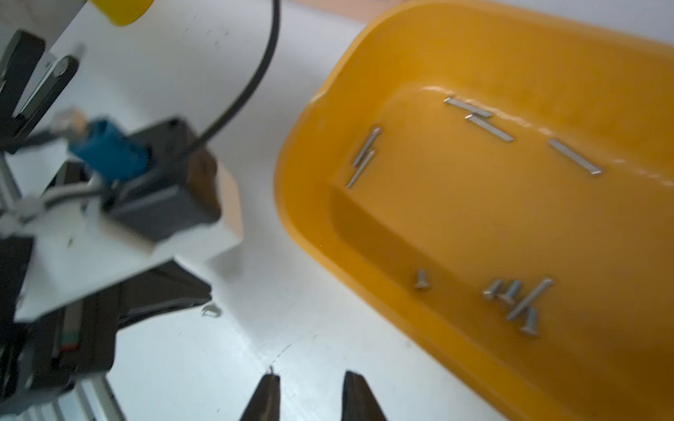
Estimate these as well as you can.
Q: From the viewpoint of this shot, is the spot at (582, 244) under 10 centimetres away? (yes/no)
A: No
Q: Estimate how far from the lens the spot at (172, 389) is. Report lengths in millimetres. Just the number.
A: 226
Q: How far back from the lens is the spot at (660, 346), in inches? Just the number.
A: 6.8
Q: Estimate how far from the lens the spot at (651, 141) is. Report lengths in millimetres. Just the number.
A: 184
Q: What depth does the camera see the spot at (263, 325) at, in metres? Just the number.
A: 0.222
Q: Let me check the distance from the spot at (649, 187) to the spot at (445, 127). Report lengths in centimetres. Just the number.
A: 11.3
